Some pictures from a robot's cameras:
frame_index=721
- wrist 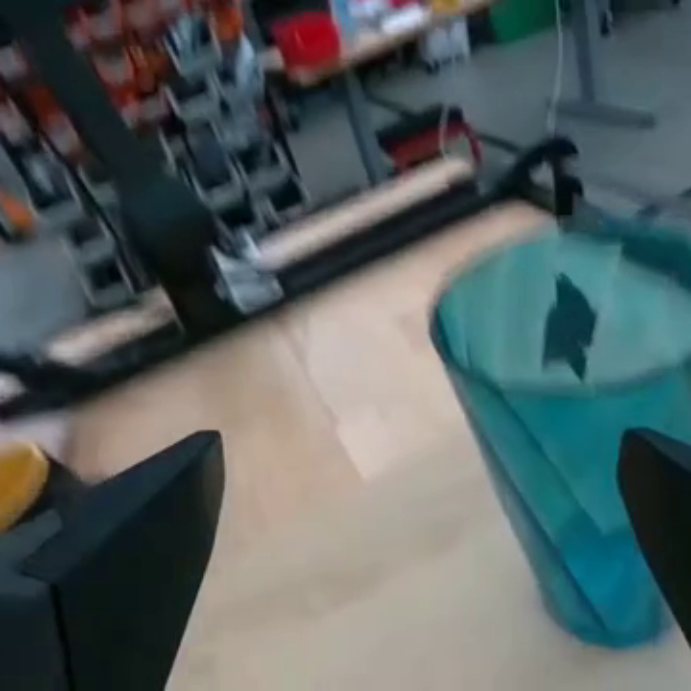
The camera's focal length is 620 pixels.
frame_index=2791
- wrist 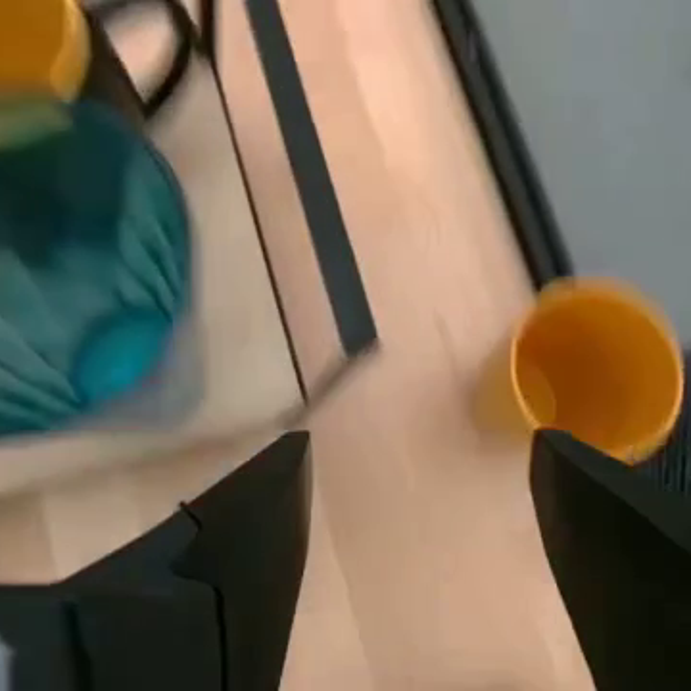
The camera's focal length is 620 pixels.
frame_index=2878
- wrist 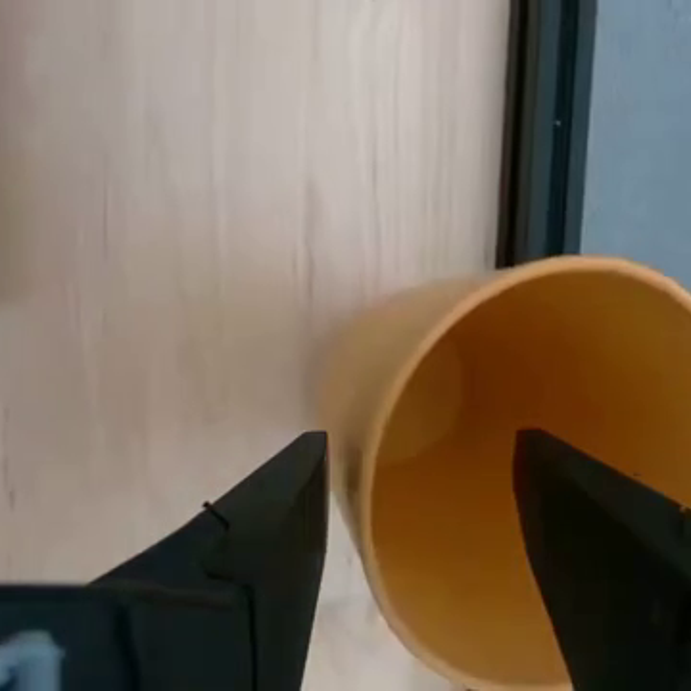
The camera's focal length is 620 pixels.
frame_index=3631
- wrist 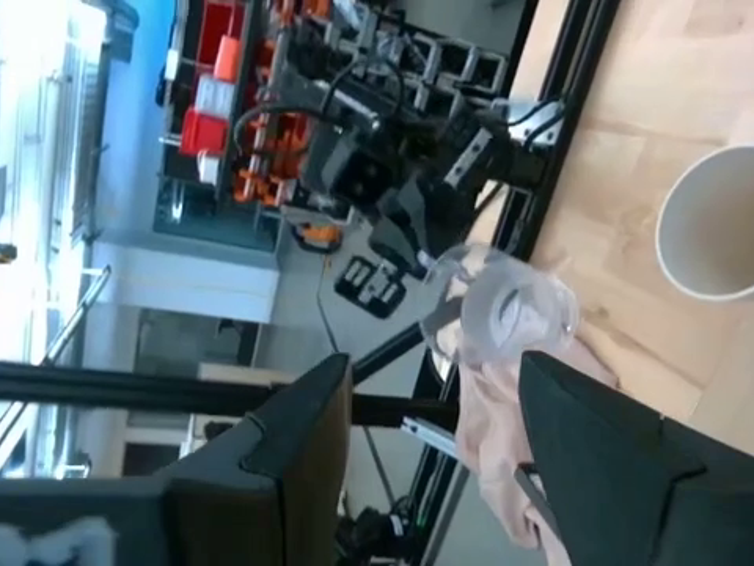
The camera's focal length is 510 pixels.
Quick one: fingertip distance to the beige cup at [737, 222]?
0.277 m

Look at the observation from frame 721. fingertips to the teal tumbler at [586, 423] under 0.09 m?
yes

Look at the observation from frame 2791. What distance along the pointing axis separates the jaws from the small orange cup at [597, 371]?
0.202 m

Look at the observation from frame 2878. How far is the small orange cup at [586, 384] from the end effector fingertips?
0.064 m

